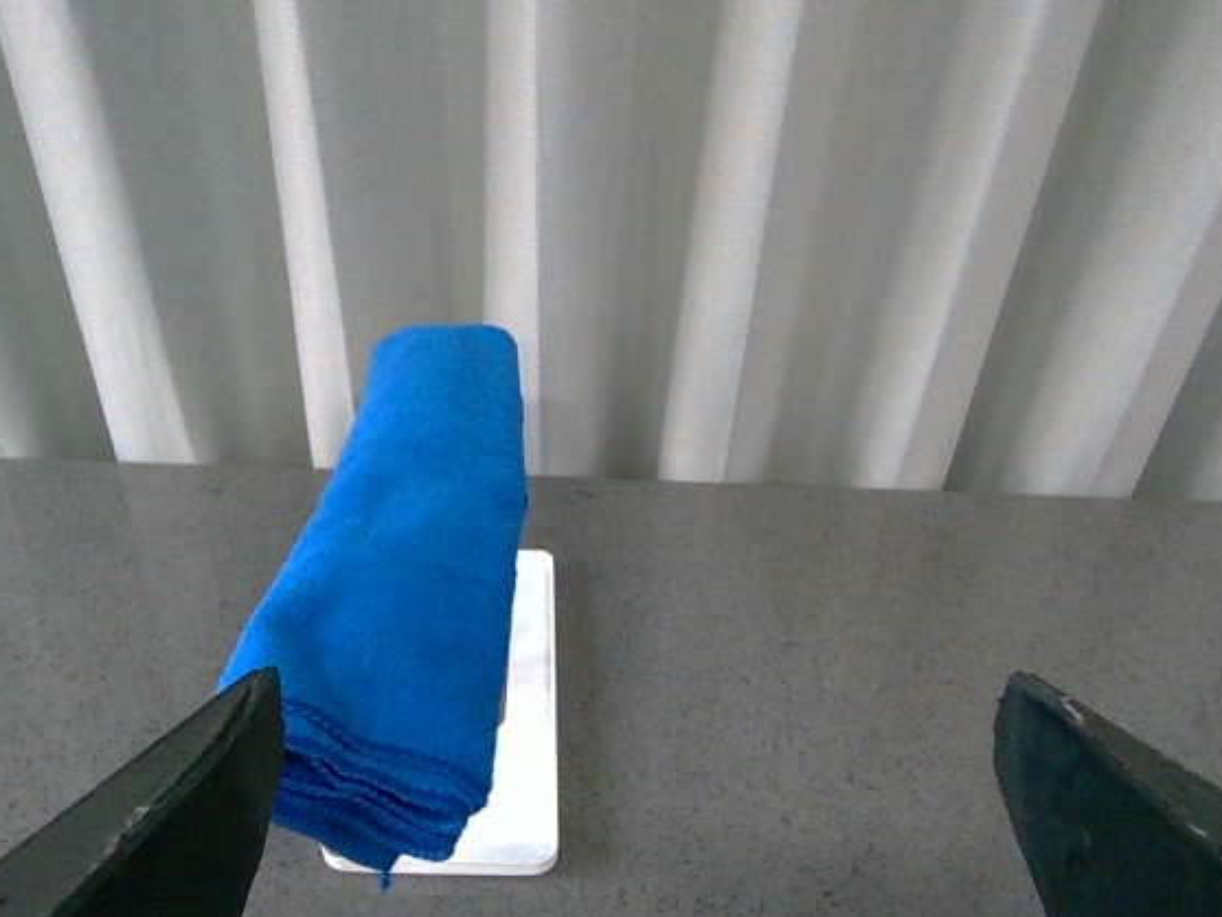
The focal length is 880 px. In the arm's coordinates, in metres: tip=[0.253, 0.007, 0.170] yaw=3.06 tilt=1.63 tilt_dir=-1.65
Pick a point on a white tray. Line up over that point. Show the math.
White tray: at (521, 753)
Spot straight below the gripper: below the picture
Error right in the picture ≈ -0.018 m
Error up in the picture ≈ 0.271 m
Picture right, in the arm's axes = (cos(yaw), sin(yaw)) = (cos(3.06), sin(3.06)) = (-0.997, 0.082)
Picture up, in the arm's axes = (-sin(yaw), cos(yaw)) = (-0.082, -0.997)
Move = error right × picture right + error up × picture up = -0.018 × (-0.997, 0.082) + 0.271 × (-0.082, -0.997) = (-0.004, -0.272) m
Goal = tip + move = (0.253, 0.007) + (-0.004, -0.272) = (0.249, -0.265) m
Length of the move = √((-0.004)² + (-0.272)²) = 0.272 m
Already lined up (within 0.02 m)? 0.272 ≥ 0.02, so no
